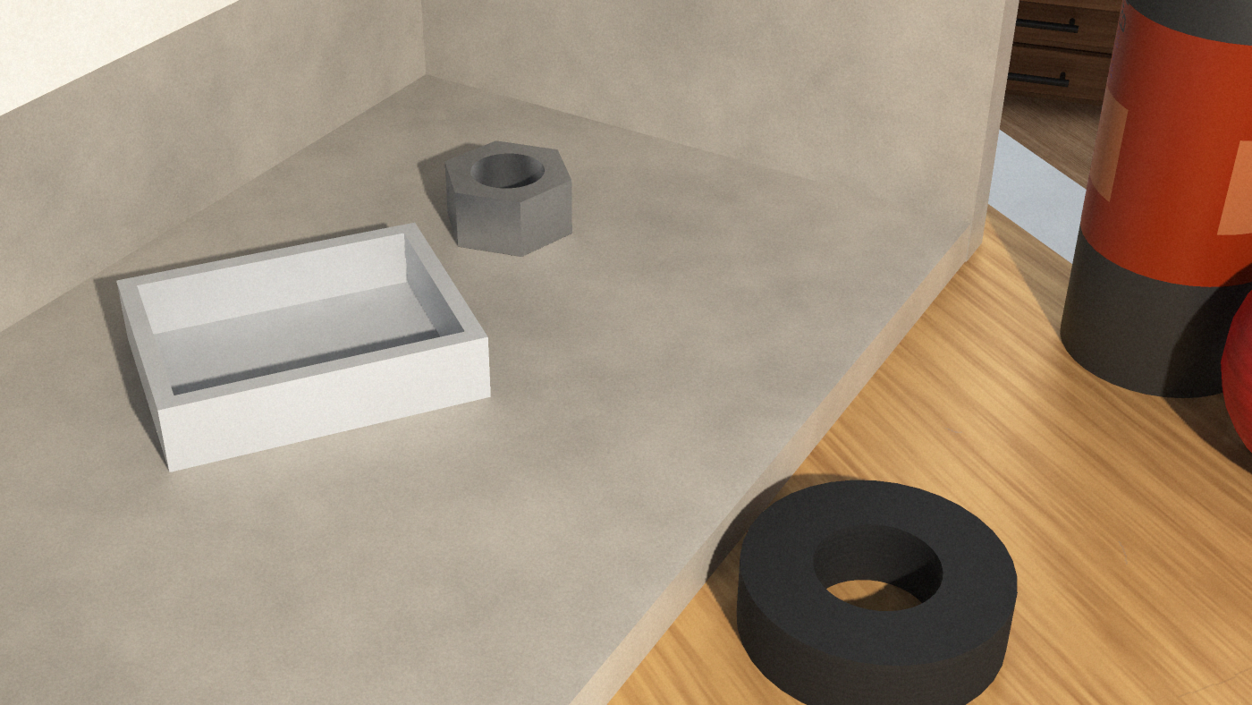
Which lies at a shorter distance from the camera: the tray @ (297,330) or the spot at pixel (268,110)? The tray @ (297,330)
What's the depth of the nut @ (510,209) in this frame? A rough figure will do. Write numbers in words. Fifty-two centimetres
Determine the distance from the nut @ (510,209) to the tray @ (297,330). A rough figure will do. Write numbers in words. Eight centimetres
